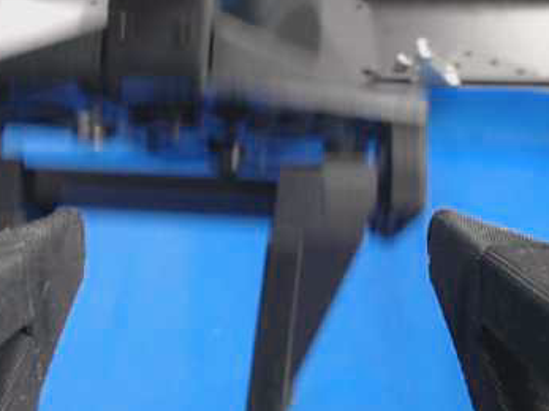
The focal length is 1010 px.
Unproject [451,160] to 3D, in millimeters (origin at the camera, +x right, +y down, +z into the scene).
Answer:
(108, -28, 621)

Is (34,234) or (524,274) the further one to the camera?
(34,234)

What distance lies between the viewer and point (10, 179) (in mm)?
252

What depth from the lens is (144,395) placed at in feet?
1.577

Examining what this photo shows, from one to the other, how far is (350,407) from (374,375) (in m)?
0.023

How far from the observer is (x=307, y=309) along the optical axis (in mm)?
238

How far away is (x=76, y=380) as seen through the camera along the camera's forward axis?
0.485 meters

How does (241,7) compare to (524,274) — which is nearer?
(524,274)

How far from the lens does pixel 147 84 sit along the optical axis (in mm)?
232

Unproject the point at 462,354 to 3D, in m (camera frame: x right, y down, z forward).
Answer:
(0.027, 0.022, 0.148)

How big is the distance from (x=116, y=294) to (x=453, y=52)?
31.7 centimetres

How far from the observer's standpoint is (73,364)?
493 millimetres

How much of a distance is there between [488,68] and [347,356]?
27.9 centimetres

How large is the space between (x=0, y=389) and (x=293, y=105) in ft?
0.397

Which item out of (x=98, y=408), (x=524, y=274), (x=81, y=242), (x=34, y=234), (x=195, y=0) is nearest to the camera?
(x=524, y=274)

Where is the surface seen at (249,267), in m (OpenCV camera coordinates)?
(-0.014, 0.034, 0.546)

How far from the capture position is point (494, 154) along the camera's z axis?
62.8 cm

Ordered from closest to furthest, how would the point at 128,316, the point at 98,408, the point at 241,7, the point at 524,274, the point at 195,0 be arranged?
the point at 524,274 → the point at 195,0 → the point at 98,408 → the point at 128,316 → the point at 241,7

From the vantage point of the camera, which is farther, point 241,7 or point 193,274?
point 241,7

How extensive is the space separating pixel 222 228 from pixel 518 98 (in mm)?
210

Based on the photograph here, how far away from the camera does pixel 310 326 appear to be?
237 millimetres

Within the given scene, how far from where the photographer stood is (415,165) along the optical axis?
0.247m

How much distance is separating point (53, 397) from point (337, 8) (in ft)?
1.149
